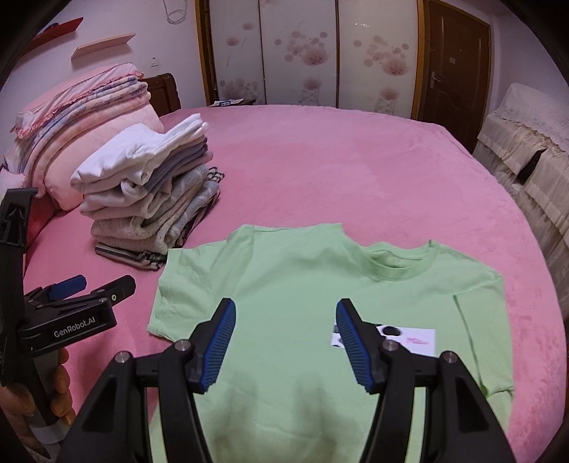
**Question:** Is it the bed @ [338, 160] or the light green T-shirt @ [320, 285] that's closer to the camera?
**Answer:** light green T-shirt

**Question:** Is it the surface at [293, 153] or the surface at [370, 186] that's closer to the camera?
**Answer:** surface at [370, 186]

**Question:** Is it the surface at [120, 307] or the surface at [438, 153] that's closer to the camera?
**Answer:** surface at [120, 307]

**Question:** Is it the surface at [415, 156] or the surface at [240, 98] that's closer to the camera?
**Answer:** surface at [415, 156]

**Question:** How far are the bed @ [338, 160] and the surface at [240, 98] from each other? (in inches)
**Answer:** 75.8

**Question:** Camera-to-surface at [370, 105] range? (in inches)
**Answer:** 60.3

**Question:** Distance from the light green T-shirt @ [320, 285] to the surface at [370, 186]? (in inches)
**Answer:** 11.1

